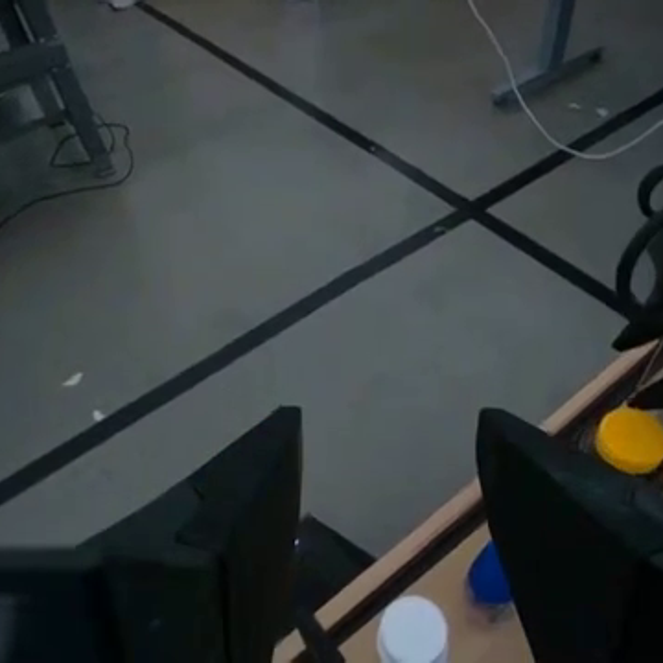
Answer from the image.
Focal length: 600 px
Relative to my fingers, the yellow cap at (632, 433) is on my right.
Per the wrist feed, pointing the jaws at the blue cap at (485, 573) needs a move down.
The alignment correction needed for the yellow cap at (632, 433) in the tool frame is 194 millimetres to the right and 153 millimetres down.
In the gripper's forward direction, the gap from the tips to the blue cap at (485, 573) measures 238 millimetres.
